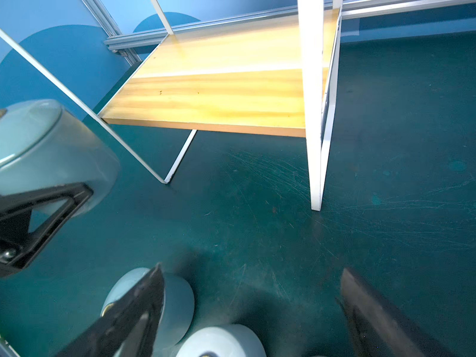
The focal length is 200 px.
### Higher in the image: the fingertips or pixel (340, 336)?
the fingertips

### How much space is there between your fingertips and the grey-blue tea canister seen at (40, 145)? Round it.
19 cm

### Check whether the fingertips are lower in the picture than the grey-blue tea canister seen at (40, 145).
yes

